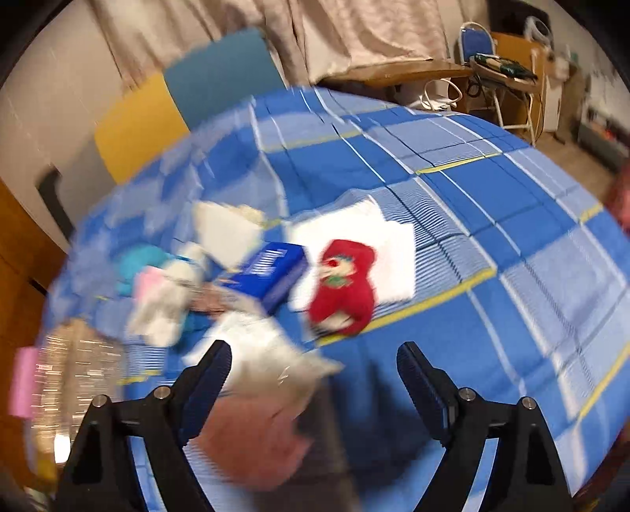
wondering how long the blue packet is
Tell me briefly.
Somewhere around 8.1 cm.

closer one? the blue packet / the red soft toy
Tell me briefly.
That's the red soft toy.

